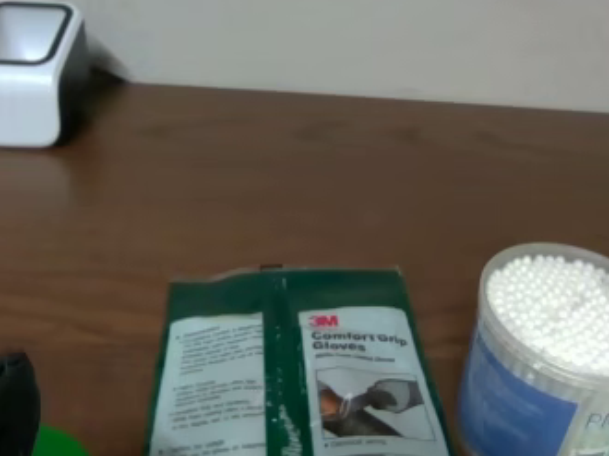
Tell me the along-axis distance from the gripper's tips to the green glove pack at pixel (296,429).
About 0.119 m
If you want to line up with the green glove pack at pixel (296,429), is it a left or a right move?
Left
